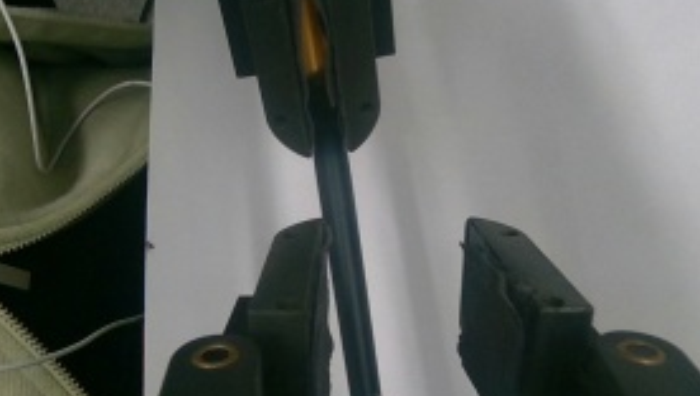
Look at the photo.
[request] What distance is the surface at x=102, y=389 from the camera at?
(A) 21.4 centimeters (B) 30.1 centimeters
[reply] A
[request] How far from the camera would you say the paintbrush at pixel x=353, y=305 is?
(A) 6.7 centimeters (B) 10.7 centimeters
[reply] B
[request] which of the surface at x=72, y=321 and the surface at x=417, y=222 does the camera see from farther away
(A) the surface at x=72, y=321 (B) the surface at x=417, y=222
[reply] A
